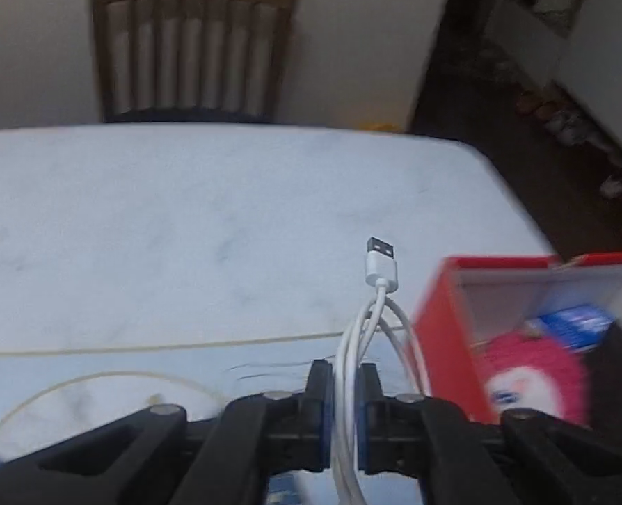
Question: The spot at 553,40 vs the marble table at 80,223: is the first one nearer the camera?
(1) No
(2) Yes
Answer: 1

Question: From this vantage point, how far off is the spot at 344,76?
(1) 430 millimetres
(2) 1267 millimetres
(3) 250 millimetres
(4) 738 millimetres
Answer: 2

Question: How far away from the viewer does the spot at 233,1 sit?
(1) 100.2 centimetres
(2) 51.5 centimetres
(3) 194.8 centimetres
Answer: 1

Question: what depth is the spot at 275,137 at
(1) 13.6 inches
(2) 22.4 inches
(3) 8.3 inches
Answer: 2

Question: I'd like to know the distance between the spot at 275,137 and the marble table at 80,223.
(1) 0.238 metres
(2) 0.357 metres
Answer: 1

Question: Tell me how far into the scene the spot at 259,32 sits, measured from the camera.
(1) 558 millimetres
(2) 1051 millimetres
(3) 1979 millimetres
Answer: 2

